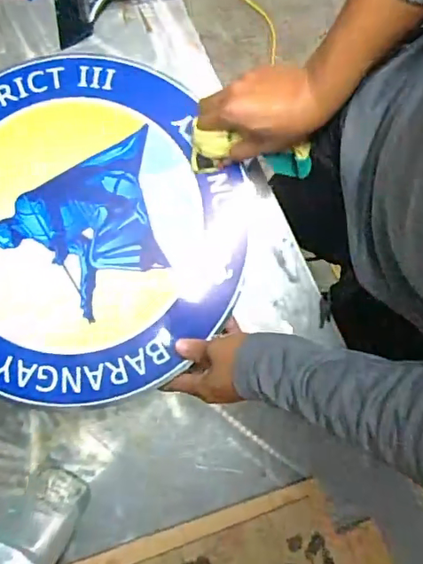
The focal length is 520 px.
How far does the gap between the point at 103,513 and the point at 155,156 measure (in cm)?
49.9

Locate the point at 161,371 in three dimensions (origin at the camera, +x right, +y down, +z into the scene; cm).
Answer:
(-5.2, 9.2, 55.0)

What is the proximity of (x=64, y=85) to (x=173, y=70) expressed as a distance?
0.159 metres

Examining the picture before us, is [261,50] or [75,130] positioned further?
[261,50]

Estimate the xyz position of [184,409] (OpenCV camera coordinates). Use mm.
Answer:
(-32, 144, 609)

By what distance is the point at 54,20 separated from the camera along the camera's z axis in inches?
25.29

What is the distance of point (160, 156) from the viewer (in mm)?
794

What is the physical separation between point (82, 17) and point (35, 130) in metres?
0.186

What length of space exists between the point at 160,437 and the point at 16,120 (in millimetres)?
395

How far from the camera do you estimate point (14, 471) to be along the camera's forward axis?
589 mm

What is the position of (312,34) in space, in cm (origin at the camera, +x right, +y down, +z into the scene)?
(30.0, -73.7, 150.4)

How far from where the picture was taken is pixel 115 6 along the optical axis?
0.650 meters

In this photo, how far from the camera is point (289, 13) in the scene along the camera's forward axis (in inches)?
59.39

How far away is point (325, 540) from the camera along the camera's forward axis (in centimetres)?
59.2

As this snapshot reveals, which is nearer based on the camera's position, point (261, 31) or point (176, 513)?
point (176, 513)

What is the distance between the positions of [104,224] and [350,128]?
272 mm

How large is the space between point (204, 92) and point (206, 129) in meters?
0.172

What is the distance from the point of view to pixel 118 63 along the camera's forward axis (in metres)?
0.581

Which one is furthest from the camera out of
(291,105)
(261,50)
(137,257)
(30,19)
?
(261,50)

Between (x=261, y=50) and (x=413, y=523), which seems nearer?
(x=413, y=523)

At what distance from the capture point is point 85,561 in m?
0.573

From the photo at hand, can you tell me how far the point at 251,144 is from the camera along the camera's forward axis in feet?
1.740

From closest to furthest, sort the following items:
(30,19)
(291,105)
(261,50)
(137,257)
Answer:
(291,105), (137,257), (30,19), (261,50)
